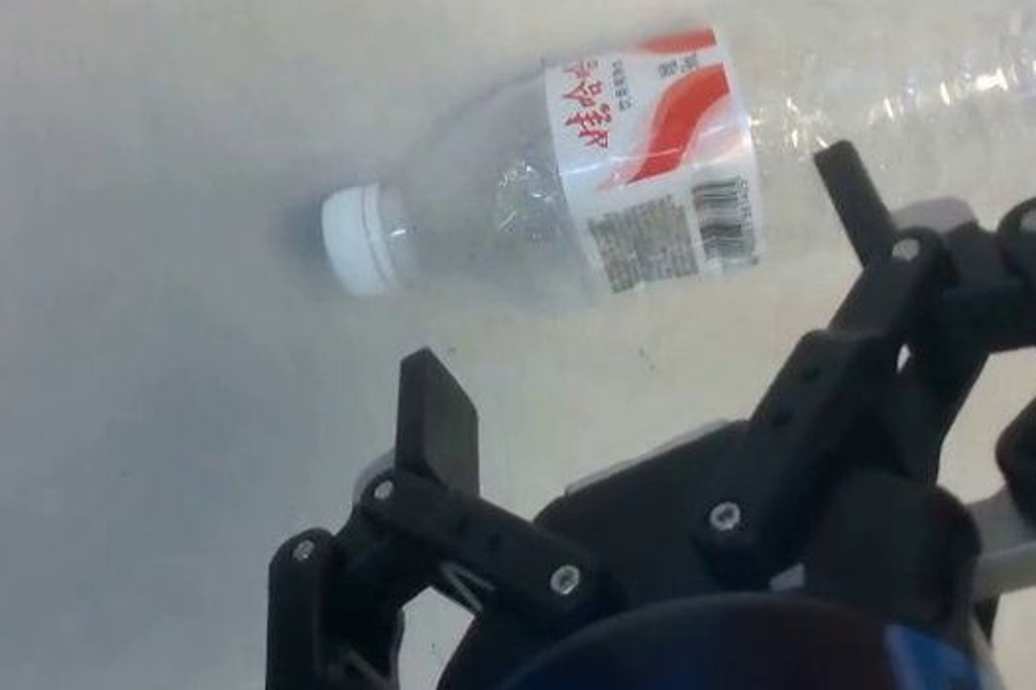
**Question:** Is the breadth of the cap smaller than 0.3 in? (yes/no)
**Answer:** No

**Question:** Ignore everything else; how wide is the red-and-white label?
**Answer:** Approx. 2 in

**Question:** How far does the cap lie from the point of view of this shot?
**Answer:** Approx. 13 in

